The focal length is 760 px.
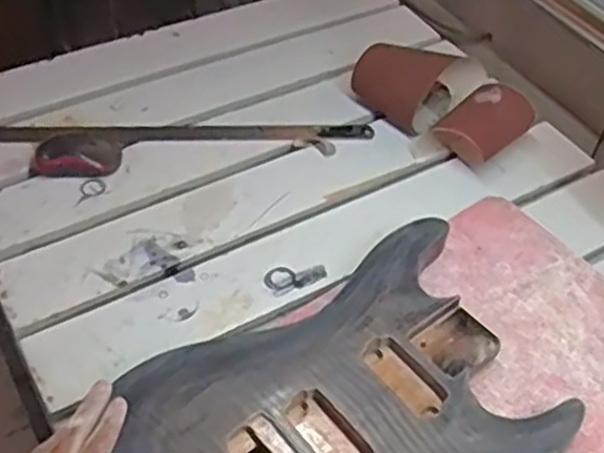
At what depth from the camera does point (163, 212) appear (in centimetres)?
84.9

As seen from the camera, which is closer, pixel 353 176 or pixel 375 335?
pixel 375 335

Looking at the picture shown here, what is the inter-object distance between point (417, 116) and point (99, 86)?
41.1 cm

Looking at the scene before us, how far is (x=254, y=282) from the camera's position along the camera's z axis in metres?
0.790

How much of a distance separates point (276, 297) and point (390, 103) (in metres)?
0.300

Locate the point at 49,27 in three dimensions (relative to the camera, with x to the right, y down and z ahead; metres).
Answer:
(-0.652, -0.514, 1.969)

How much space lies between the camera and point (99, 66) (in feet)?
3.303

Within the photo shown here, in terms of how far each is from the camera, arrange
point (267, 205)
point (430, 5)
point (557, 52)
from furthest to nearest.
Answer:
point (430, 5) > point (557, 52) > point (267, 205)

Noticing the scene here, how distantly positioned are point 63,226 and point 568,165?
1.995 ft

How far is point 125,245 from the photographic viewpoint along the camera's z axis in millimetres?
816

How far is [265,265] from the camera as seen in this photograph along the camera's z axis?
0.805m

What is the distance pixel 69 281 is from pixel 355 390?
32.1cm

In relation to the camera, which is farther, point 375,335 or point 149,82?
point 149,82

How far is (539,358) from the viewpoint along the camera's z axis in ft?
2.413

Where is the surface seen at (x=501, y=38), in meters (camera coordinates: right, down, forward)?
(0.323, -0.304, 1.217)

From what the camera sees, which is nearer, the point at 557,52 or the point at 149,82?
the point at 149,82

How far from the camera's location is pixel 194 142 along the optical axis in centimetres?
92.3

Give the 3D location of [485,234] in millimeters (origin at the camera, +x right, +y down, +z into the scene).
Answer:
(203, 9, 836)

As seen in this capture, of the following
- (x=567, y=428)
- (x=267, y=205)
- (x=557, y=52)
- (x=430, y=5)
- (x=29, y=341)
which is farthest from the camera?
(x=430, y=5)

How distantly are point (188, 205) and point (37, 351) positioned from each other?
229mm

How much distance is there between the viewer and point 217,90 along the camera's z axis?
0.987 m

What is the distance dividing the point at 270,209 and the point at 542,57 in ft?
1.908

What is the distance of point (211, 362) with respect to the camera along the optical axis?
66.5 centimetres
